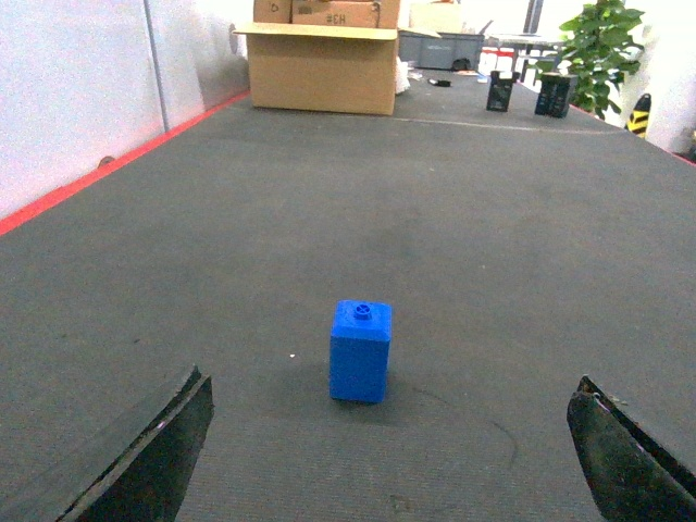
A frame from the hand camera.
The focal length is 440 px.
1. What would you say the width of the large blue container at (361, 332) is? [centimetres]
4.3
2. Looking at this picture, how long is the large blue container at (361, 332)? [centimetres]
8.1
